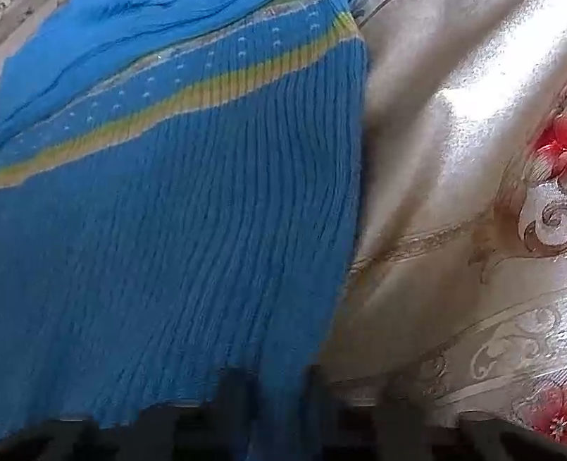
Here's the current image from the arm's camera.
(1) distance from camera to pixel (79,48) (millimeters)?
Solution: 355 mm.
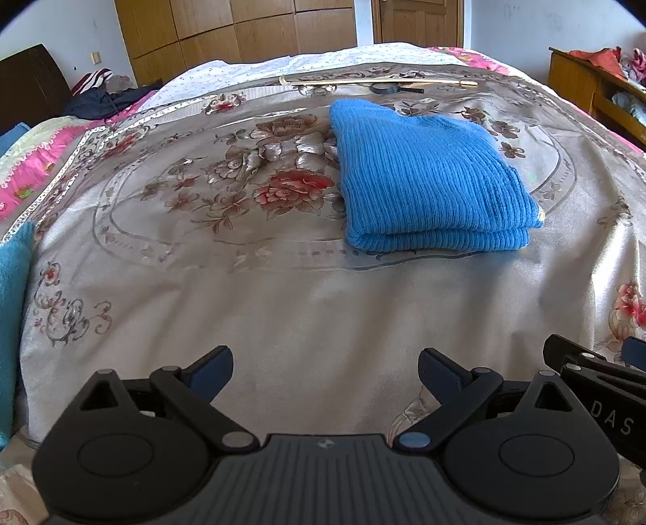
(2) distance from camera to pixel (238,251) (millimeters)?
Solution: 241 mm.
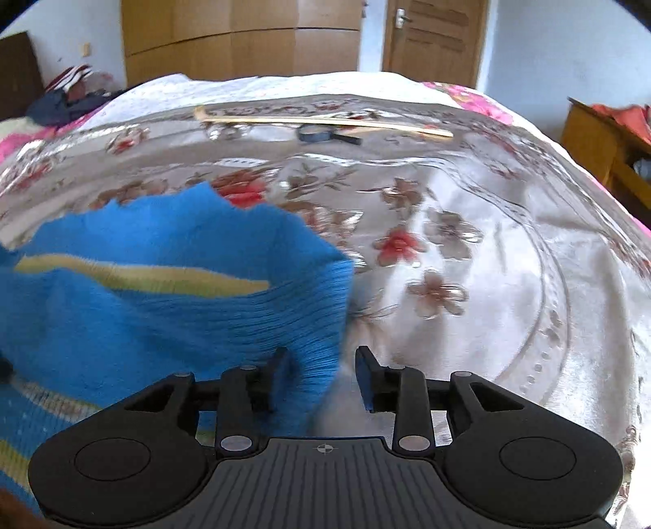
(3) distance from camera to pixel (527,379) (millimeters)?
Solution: 138 mm.
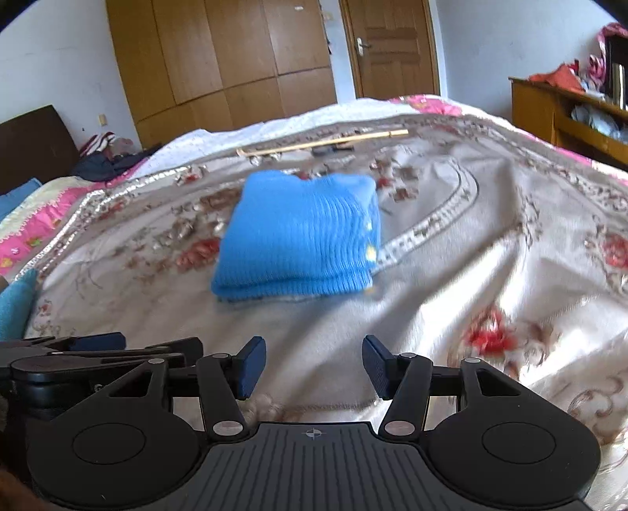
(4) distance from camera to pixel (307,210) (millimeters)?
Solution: 321 mm.
